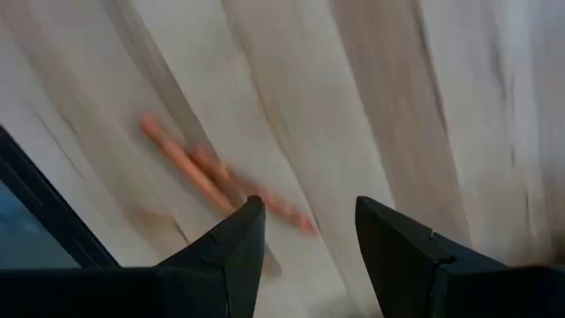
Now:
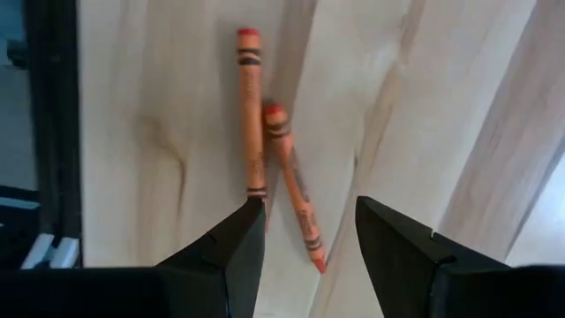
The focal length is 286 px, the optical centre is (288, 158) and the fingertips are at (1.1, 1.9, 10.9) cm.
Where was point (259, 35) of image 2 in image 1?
[157, 119]
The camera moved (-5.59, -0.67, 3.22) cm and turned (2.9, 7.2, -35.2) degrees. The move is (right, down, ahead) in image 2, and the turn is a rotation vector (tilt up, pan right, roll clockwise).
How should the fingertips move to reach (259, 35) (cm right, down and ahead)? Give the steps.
In image 1: (157, 119)
Lens distortion: small
Corrected for the turn = (157, 119) rotated by (-2.9, -7.2, 35.2) degrees = (161, 49)
Shift in x = 161 - 259 = -98 px
Pixels from centre = 161 - 288 = -127 px
Depth = (focal length * move right - pixels from centre * move ahead) / shift = (286 * (-5.59) - (-127) * 3.22) / (-98) = (-1598.74 - (-408.94)) / (-98) = -1189.8 / (-98) = 12.1 cm
Right of the camera = (x - centre x) * depth / focal length = (259 - 288) * 12.1 / 286 = -1.2 cm
Down from the camera = (y - centre y) * depth / focal length = (35 - 158) * 12.1 / 286 = -5.2 cm
From the fingertips = (right, down, depth) - fingertips = (-1.2, -5.2, 12.1) - (1.1, 1.9, 10.9) = (-2.3, -7.1, 1.2) cm
Between the fingers? no
